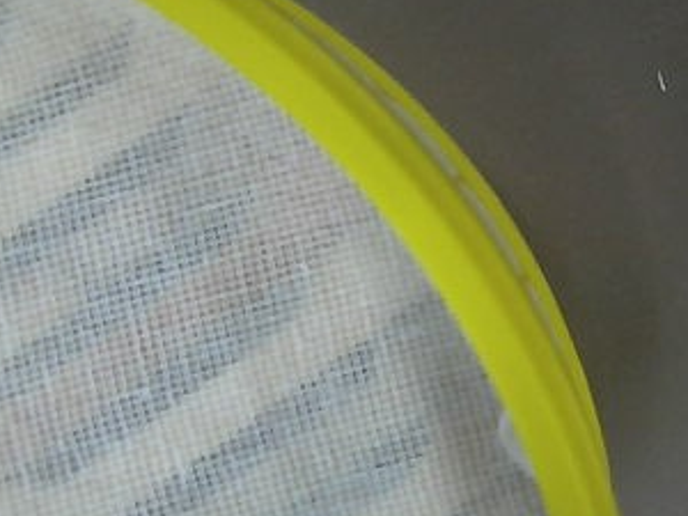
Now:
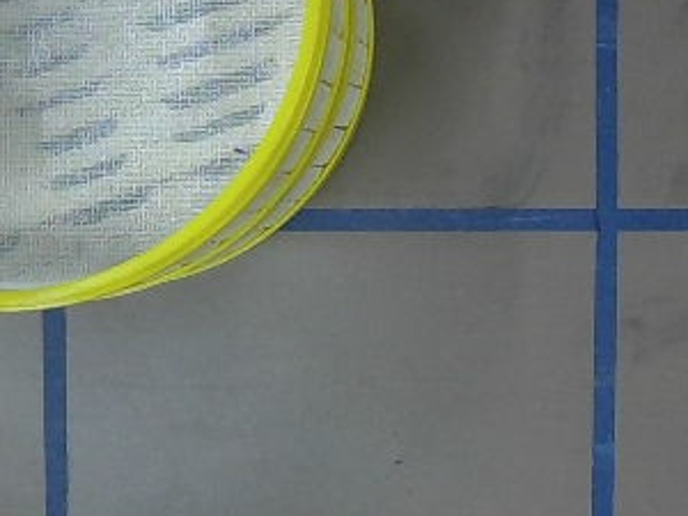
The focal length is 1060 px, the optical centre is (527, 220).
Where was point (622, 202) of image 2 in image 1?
out of view
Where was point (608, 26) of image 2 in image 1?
out of view
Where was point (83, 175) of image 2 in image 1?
out of view
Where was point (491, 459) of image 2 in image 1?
out of view
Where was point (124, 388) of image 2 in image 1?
out of view
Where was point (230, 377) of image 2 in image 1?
out of view
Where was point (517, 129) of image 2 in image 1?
out of view
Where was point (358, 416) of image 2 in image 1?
out of view
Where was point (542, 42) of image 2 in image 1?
out of view
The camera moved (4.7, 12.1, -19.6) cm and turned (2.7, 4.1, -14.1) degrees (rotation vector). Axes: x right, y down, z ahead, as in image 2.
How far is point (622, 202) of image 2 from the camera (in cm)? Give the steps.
Match in image 1: out of view, so can't triangulate
Depth ~ 47.0 cm
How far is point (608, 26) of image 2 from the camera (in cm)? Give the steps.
Match in image 1: out of view, so can't triangulate
Depth ~ 46.5 cm
